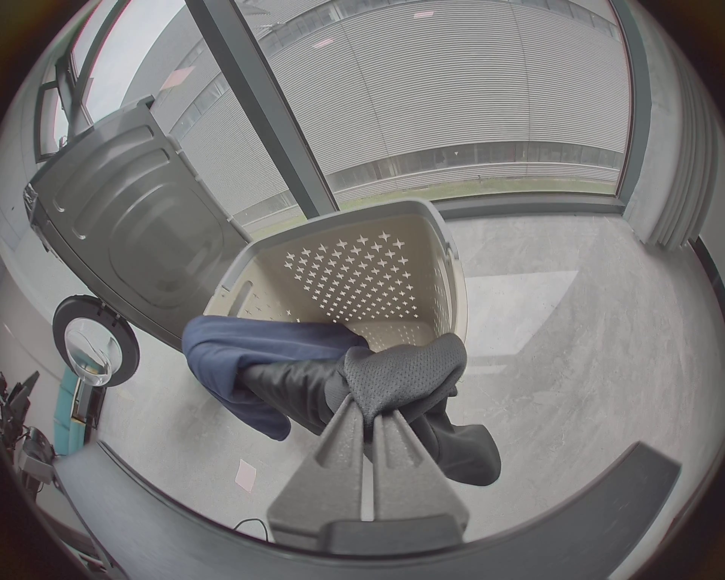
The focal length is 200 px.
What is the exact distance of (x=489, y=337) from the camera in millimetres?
436

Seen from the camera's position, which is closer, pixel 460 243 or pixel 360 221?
pixel 360 221

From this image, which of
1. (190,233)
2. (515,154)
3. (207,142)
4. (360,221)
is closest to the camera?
(360,221)

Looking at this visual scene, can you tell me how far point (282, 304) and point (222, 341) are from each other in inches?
8.46

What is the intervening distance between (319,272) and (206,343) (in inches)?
10.18

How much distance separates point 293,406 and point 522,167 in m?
1.013

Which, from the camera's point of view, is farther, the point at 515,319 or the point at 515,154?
the point at 515,154

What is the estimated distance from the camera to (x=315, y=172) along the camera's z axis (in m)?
0.721

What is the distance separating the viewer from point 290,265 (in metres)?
0.409

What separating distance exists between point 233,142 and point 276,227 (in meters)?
0.488

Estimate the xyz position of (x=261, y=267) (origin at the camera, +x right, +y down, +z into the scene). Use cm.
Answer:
(-21.8, -4.6, 38.9)

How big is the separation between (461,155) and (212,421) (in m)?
1.361

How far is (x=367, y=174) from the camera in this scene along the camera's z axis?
0.740 metres

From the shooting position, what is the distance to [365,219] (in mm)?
309

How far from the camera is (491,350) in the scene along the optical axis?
16.35 inches

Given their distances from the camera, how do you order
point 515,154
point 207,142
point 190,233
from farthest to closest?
1. point 207,142
2. point 515,154
3. point 190,233

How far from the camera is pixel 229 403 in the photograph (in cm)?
23.3

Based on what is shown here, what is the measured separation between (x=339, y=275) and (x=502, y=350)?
0.427 meters

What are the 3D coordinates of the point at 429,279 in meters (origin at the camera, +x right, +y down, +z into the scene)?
(0.122, -0.018, 0.351)

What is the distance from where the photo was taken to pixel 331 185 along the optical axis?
0.798 metres

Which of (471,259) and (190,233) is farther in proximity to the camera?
(471,259)

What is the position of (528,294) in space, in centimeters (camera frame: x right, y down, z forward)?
(47.0, 1.6, 45.8)

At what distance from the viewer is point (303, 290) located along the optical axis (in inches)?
18.53
